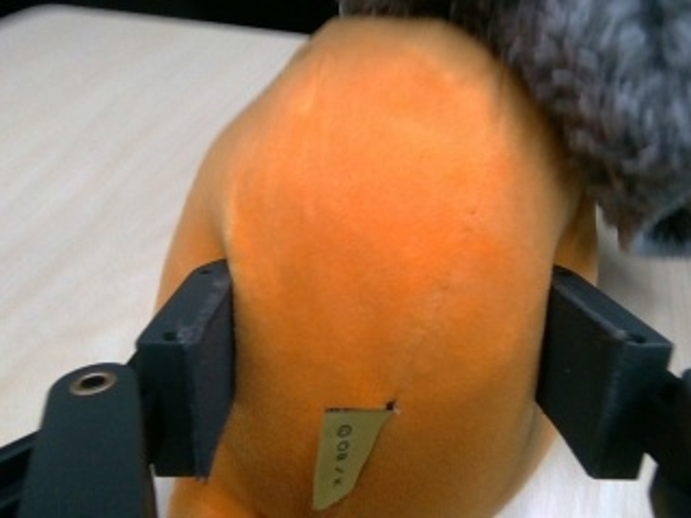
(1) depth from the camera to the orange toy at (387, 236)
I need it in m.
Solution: Maybe 0.075 m.
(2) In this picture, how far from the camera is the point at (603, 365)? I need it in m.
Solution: The point at (603, 365) sits about 0.071 m away.
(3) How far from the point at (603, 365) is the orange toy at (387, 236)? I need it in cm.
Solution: roughly 3.8 cm
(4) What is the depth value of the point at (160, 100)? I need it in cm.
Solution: It's 33.4 cm away.
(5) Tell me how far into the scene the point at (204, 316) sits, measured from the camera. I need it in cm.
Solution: Roughly 7.2 cm.
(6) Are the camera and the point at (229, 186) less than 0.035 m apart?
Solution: No.
